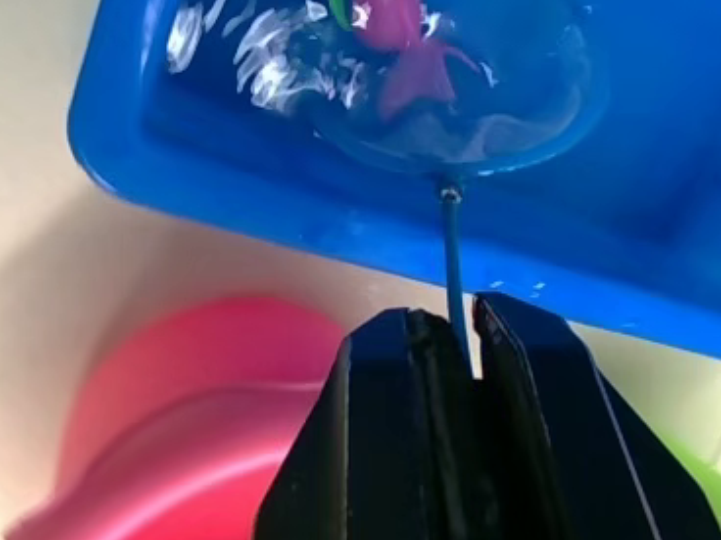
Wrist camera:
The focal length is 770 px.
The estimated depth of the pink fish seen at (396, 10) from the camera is 181 mm.
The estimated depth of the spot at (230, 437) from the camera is 132 mm.
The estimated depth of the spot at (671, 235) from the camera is 245 mm.
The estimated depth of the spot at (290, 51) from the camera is 179 mm.
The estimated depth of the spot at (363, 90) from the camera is 179 mm.
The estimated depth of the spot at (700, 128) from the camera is 238 mm.
